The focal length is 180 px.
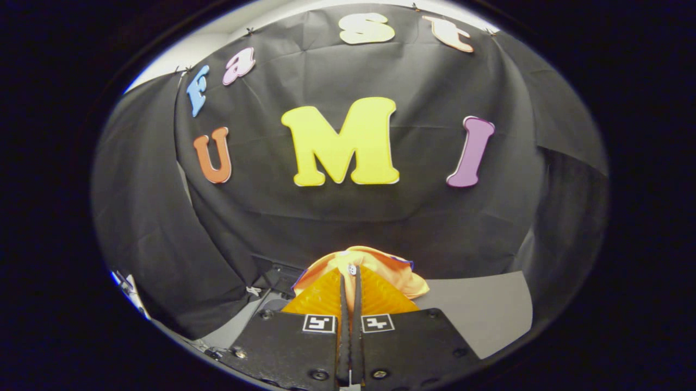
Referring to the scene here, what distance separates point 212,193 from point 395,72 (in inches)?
41.30

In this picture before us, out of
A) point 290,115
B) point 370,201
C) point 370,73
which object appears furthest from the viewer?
point 370,201

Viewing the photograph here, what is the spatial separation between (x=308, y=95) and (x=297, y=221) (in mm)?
549

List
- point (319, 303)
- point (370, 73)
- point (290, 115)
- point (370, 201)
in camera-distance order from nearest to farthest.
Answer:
point (319, 303)
point (370, 73)
point (290, 115)
point (370, 201)

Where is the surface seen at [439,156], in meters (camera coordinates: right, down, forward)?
(0.275, -0.149, 0.495)

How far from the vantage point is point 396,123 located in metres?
0.463

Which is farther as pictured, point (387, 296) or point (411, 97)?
point (411, 97)

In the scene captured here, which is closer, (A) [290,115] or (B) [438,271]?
(A) [290,115]

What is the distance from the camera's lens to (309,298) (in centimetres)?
8.8

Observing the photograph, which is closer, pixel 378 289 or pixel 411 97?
pixel 378 289

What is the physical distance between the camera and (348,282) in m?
0.112

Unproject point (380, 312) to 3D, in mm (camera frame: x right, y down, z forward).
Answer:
(15, 72, 74)

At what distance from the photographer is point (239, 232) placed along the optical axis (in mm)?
824

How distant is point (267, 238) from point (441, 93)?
3.332 ft

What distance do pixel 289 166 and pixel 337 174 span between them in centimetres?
17.6

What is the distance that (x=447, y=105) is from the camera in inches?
15.98

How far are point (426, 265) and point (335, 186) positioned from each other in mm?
579

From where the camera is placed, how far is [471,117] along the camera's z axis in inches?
16.01

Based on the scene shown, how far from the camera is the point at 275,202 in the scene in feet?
2.189

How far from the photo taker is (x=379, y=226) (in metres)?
0.651

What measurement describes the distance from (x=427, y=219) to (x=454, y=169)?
23.7 cm

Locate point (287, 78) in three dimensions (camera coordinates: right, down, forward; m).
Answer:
(-0.218, -0.454, 0.414)

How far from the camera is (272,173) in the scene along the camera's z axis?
60.3cm
